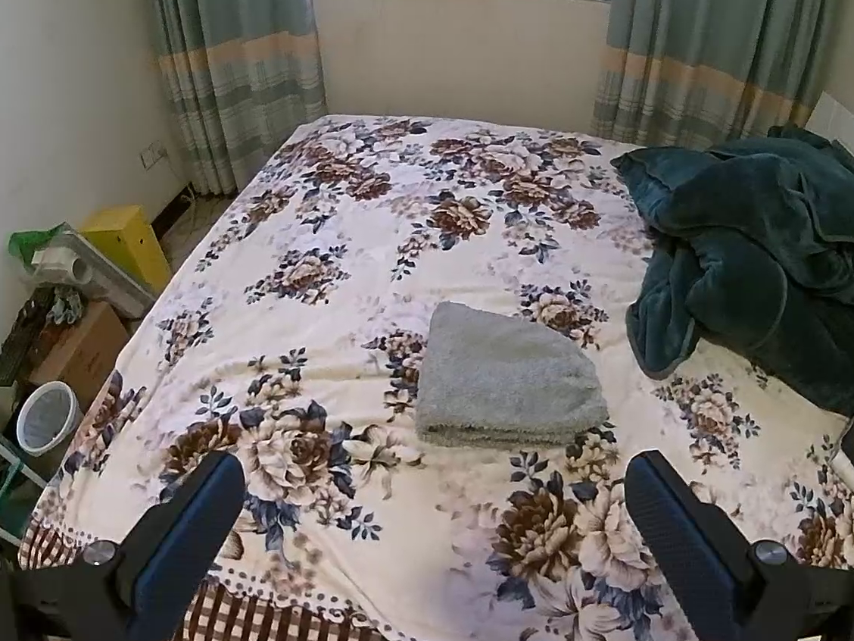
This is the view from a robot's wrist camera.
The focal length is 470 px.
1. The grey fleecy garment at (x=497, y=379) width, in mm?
The grey fleecy garment at (x=497, y=379) has a width of 315 mm.
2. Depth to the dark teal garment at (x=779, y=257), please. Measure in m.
In this image, the depth of the dark teal garment at (x=779, y=257) is roughly 0.738 m.
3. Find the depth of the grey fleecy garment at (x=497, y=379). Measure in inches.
The grey fleecy garment at (x=497, y=379) appears at a camera distance of 29.0 in.
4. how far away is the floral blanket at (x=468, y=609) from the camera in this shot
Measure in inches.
The floral blanket at (x=468, y=609) appears at a camera distance of 21.9 in.
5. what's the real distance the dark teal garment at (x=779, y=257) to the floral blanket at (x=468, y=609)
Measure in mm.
The estimated distance from the floral blanket at (x=468, y=609) to the dark teal garment at (x=779, y=257) is 855 mm.
